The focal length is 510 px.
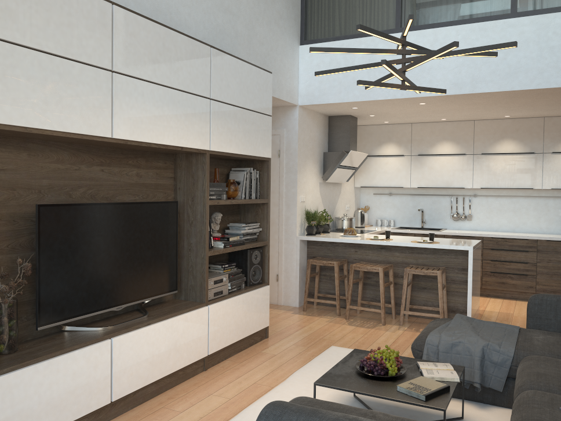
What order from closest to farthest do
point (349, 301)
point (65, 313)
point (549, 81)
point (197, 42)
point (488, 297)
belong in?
1. point (65, 313)
2. point (197, 42)
3. point (549, 81)
4. point (349, 301)
5. point (488, 297)

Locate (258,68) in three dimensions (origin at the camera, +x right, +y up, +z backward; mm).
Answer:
(-193, 1264, -4551)

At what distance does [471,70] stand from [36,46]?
417cm

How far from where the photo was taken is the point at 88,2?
2.81m

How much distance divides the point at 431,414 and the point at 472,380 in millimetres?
352

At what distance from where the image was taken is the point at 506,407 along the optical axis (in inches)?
132

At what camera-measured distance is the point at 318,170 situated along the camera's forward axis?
21.9ft

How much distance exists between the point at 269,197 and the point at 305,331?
4.61 ft

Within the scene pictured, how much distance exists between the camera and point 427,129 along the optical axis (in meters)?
7.44

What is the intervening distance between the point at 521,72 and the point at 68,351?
4.64 metres

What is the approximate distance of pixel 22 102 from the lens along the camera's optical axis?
97.3 inches

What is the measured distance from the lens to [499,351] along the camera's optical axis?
10.9ft

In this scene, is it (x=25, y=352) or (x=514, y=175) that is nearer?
(x=25, y=352)

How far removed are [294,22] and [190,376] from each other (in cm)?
407

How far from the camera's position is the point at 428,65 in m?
5.39

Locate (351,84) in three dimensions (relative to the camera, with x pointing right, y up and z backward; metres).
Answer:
(0.80, 1.42, -5.77)

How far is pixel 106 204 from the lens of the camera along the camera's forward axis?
324 cm

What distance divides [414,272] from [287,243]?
1580 millimetres

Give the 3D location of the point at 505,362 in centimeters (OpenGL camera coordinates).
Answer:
(143, -97, -331)

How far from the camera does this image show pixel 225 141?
4081 millimetres

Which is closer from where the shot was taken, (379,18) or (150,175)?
(150,175)

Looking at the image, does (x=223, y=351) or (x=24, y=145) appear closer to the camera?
(x=24, y=145)

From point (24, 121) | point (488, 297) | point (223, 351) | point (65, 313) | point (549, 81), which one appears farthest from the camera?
point (488, 297)
